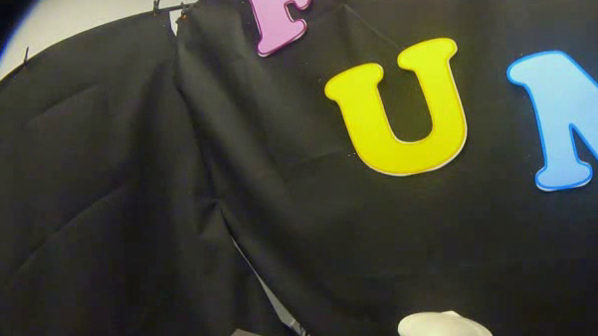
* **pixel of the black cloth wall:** (427, 262)
